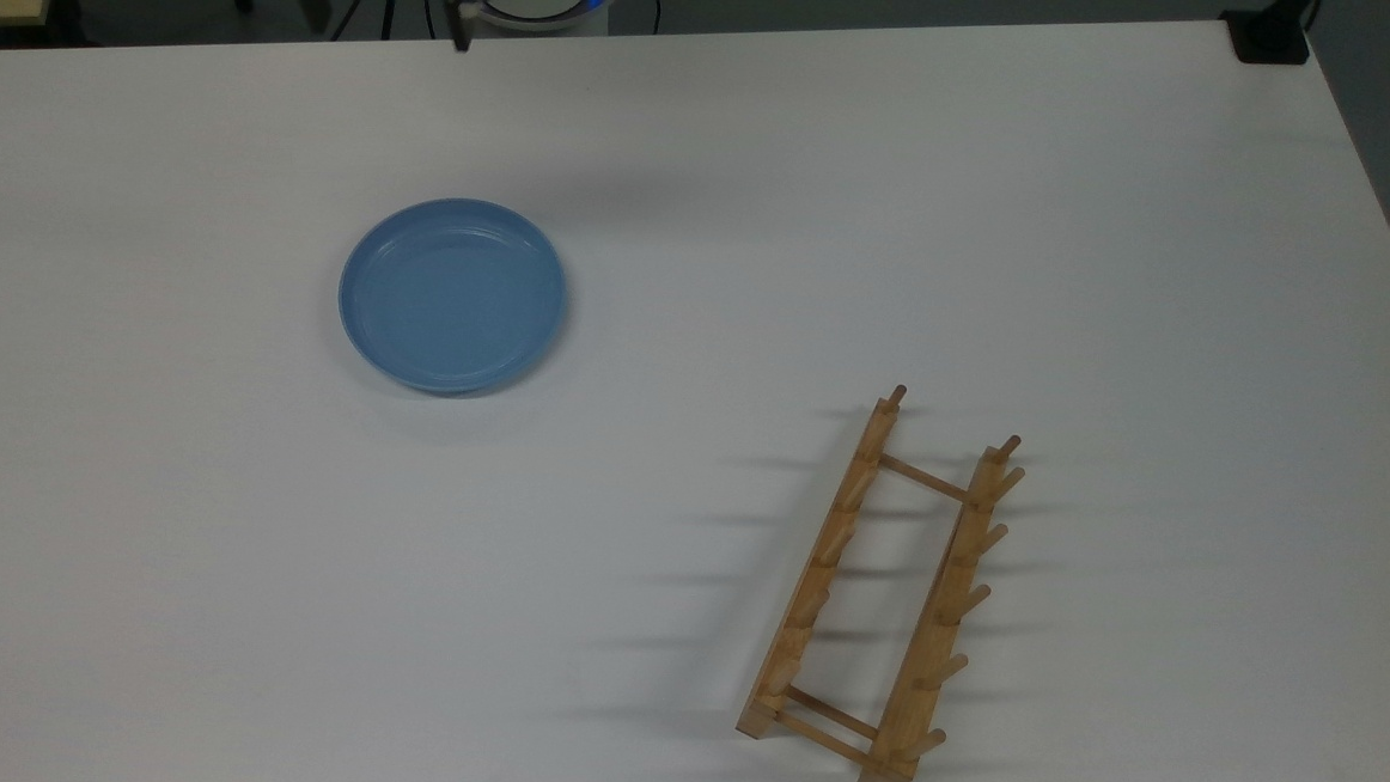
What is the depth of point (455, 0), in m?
0.61
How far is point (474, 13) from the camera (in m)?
0.63
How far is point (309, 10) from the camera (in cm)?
64.4
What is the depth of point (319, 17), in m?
0.65
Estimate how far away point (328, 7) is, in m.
0.66
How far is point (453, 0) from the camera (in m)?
0.61
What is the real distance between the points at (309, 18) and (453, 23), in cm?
9.5
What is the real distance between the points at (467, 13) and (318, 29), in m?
0.10
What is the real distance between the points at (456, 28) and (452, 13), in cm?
1.1
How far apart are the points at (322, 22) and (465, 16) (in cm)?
9.8
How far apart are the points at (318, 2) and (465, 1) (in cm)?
10.0
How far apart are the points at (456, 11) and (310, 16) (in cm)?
9.8
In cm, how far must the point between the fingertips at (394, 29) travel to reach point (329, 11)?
4.4
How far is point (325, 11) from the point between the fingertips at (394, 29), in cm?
4.4
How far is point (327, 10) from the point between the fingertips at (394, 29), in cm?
4.4
